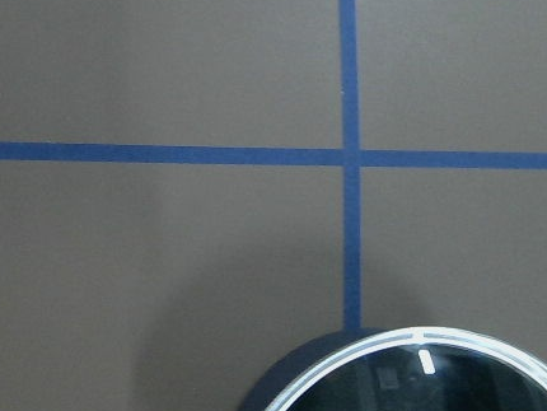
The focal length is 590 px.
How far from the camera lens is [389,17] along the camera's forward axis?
0.362m

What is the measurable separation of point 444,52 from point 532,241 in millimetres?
125

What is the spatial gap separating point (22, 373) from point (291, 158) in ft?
0.623

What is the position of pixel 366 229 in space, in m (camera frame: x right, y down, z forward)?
(0.054, 0.014, 0.346)

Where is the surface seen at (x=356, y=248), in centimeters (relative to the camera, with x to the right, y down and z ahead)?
(4.8, 2.5, 34.4)

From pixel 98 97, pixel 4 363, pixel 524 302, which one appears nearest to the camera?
pixel 4 363

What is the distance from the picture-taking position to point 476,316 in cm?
35.0

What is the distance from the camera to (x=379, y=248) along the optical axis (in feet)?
1.136

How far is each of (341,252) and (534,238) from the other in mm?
118

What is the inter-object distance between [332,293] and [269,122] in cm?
10.5

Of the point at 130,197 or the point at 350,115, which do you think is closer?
the point at 130,197

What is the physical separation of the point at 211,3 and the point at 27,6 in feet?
0.346

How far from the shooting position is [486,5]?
1.222 ft

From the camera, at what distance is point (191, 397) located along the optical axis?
0.322 m

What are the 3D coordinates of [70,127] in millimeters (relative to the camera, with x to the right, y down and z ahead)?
(-114, -44, 327)

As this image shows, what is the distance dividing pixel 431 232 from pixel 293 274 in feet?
0.283

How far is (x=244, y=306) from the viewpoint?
33.1 centimetres

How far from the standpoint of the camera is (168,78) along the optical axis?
33.8 cm

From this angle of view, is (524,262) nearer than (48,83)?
No

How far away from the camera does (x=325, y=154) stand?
1.141 feet

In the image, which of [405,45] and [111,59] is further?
[405,45]

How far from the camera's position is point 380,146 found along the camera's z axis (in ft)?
1.158

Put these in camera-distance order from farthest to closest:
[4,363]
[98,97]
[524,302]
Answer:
[524,302], [98,97], [4,363]
